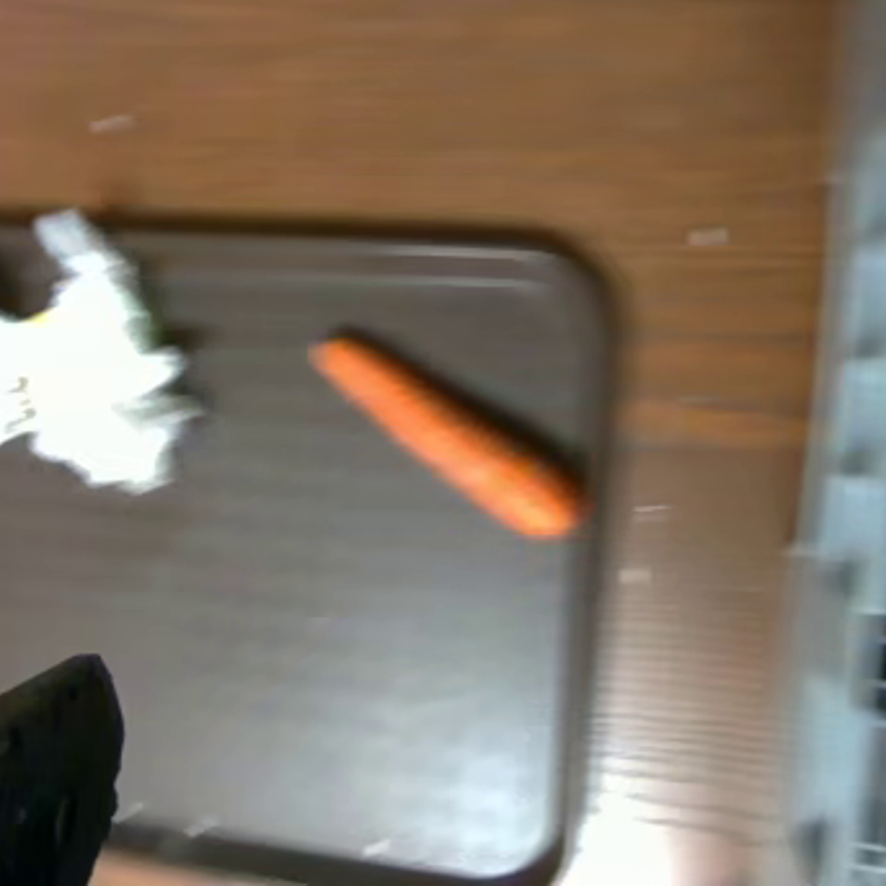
Can you confirm the jaws are lined up with the carrot to within 40 millimeters?
=> nope
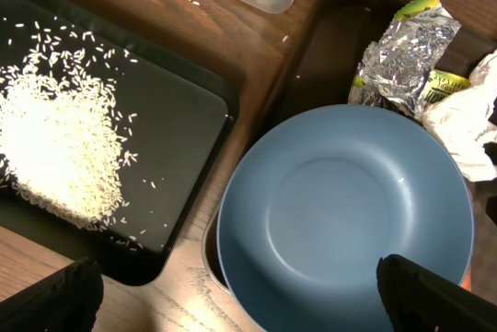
Can you confirm the jaws are lined up with the black tray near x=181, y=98 to within 30 millimeters?
=> nope
